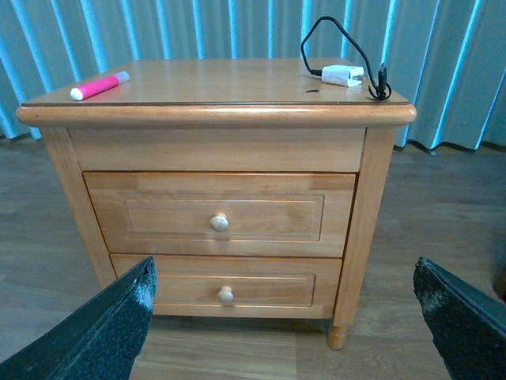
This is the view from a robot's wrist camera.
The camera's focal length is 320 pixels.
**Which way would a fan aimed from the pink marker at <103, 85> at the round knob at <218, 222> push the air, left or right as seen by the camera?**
Right.

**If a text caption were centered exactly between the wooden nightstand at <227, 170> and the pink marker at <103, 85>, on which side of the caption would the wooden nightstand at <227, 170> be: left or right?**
Right.

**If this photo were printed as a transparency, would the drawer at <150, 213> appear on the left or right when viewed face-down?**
Right.

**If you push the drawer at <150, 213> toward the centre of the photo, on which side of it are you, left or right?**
Left.

